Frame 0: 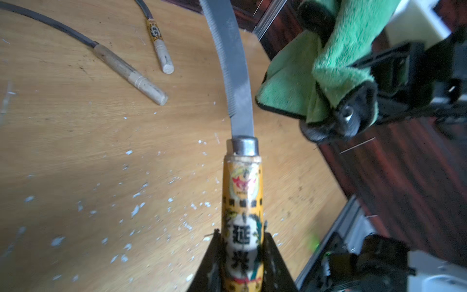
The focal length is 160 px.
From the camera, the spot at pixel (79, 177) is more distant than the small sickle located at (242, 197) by 14.2 centimetres.
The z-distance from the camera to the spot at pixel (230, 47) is 7.2 centimetres.
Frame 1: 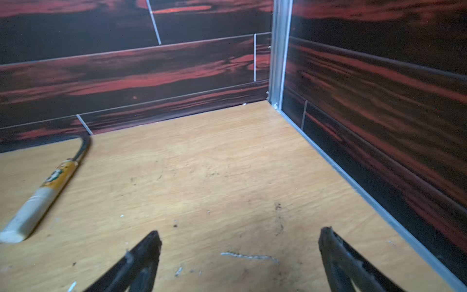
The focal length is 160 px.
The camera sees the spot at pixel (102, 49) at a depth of 34.3 centimetres.
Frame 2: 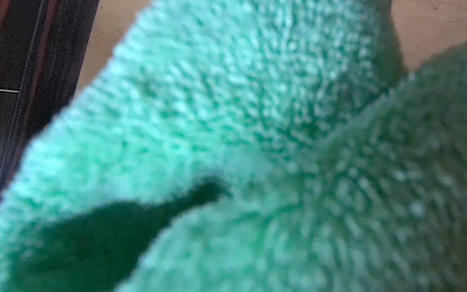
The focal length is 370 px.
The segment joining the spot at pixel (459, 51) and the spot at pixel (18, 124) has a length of 74.9 centimetres.
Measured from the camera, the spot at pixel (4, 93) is 67.1 centimetres away.
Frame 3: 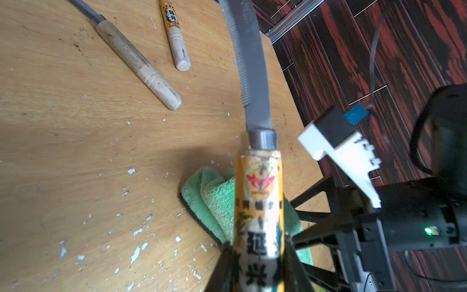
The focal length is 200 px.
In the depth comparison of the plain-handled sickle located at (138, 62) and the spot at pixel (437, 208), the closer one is the spot at pixel (437, 208).
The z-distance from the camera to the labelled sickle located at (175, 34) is 34.4 centimetres.
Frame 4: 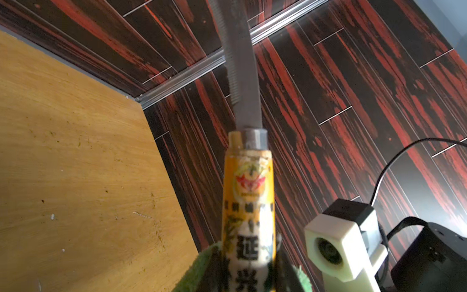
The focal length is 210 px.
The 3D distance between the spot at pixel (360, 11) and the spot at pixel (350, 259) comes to 78.8 centimetres.
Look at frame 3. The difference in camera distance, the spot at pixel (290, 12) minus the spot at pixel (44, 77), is 45.3 centimetres.
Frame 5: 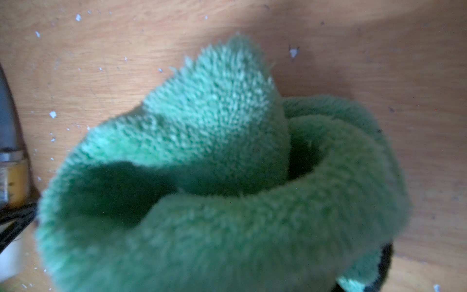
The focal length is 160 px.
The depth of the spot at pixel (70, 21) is 11.6 centimetres.
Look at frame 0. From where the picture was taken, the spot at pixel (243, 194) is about 6.5 centimetres away.
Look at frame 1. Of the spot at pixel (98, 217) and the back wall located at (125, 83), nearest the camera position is the spot at pixel (98, 217).
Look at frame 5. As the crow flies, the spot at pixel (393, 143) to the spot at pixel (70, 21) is 21.1 centimetres.
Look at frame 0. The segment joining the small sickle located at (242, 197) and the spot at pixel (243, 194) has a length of 0.1 centimetres.
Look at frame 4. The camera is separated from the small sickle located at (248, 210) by 6.8 centimetres.
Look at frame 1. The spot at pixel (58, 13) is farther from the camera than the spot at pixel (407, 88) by 10.3 centimetres.
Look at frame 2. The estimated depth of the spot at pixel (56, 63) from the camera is 69.5 centimetres.
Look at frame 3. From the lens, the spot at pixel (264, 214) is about 6.7 centimetres away.
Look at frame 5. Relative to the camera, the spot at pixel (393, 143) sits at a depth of 7.6 centimetres.
